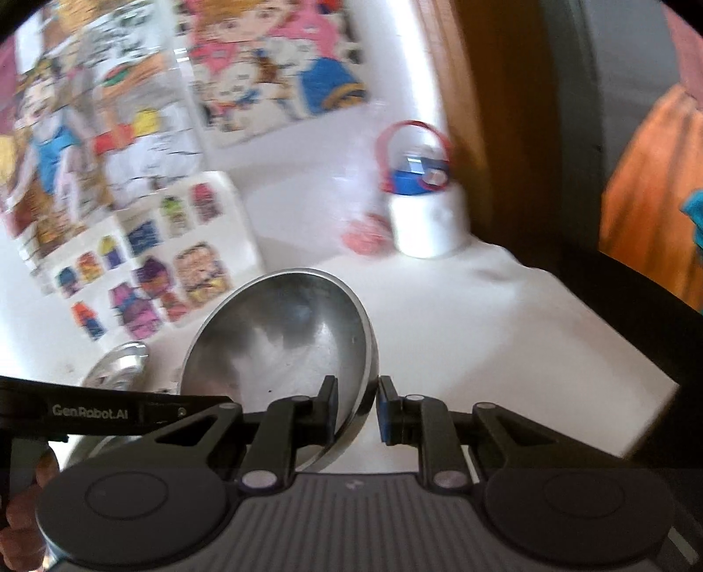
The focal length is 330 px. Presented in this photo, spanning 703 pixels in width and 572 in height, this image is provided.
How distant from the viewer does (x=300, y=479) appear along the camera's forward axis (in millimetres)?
56

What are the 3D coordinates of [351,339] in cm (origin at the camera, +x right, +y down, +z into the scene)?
(-0.3, 1.7, 16.4)

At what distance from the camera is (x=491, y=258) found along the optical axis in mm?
429

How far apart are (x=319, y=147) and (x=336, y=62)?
146 millimetres

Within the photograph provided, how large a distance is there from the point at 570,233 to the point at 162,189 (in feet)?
2.43

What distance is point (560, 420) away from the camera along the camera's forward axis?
22.4cm

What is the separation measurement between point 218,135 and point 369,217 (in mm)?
258

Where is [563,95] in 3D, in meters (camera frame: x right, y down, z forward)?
(0.366, -0.371, 0.396)

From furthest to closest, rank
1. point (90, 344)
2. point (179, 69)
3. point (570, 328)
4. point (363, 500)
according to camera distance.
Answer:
1. point (90, 344)
2. point (179, 69)
3. point (570, 328)
4. point (363, 500)

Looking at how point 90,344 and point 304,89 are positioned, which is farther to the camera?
point 90,344

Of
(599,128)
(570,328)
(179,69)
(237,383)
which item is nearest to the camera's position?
(237,383)

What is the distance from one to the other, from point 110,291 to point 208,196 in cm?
23.4

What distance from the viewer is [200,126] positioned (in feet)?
1.25

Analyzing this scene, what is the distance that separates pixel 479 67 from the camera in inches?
13.56

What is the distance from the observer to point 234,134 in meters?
0.41

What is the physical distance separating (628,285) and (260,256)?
2.214 ft

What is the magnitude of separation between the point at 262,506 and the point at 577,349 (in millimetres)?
327

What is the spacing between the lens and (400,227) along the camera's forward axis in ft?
1.51

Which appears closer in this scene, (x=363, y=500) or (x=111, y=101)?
(x=363, y=500)

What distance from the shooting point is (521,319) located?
0.33m

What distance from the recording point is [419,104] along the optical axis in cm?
47.1

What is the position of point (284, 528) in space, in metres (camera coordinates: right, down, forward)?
(-0.012, 0.036, 0.042)

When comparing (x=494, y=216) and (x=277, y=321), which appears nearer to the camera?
(x=277, y=321)
